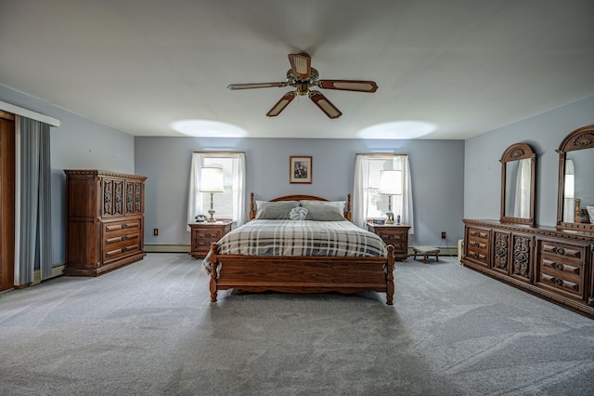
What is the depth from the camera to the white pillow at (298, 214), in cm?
481.4
